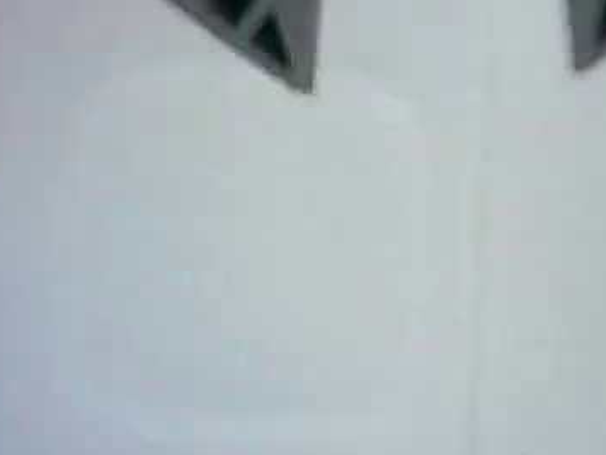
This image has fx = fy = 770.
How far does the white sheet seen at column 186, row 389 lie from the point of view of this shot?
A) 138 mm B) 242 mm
B
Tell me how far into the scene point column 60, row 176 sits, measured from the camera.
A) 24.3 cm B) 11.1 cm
A
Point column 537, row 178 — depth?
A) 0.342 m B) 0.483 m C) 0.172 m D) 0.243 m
D
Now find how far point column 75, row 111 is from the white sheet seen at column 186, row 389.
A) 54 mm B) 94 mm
B
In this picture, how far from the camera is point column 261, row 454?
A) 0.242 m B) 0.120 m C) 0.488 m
A
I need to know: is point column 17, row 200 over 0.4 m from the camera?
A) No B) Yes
A
